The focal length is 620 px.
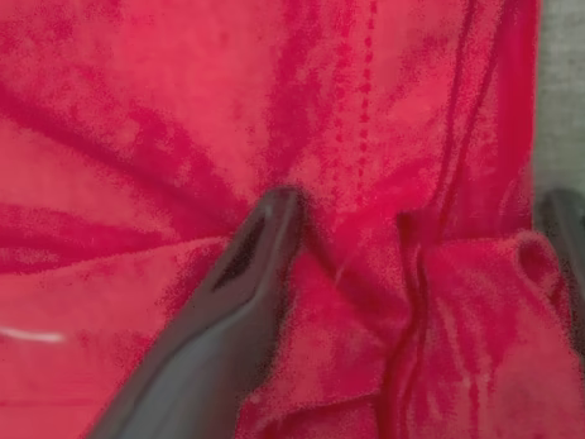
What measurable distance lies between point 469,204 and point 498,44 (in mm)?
24

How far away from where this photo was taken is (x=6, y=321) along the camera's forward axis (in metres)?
0.11

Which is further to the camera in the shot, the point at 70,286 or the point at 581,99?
the point at 70,286

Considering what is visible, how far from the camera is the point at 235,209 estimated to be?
0.337ft

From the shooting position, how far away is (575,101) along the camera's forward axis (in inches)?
3.38

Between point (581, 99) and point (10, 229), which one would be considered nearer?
point (581, 99)

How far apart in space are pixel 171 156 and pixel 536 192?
0.06 m

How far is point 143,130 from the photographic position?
103 mm

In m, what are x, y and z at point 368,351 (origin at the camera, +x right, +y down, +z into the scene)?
(0.011, 0.019, 0.093)

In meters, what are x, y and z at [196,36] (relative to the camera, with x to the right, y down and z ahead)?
(-0.014, -0.028, 0.096)

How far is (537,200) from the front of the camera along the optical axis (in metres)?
0.09

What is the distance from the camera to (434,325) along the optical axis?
0.298ft

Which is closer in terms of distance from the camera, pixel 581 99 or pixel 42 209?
pixel 581 99

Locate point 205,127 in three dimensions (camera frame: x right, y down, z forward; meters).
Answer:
(-0.013, -0.014, 0.100)

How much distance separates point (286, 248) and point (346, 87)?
0.083 feet

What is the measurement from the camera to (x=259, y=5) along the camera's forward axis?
0.302ft

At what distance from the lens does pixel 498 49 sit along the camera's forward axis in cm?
8.6

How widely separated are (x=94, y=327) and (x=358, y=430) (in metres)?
0.04

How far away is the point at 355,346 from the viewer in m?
0.09

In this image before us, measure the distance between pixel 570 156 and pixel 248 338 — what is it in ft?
0.17

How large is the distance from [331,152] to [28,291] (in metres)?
0.05
